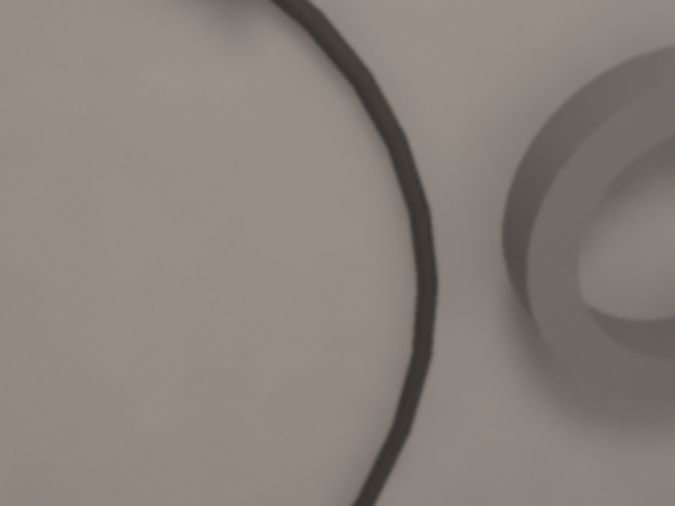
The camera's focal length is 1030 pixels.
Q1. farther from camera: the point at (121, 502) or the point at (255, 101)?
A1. the point at (121, 502)

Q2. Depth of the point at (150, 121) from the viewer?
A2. 28.4 cm

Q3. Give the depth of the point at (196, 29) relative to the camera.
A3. 27.5 cm

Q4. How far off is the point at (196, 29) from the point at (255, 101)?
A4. 2.6 cm

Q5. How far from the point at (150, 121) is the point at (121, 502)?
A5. 13.3 cm

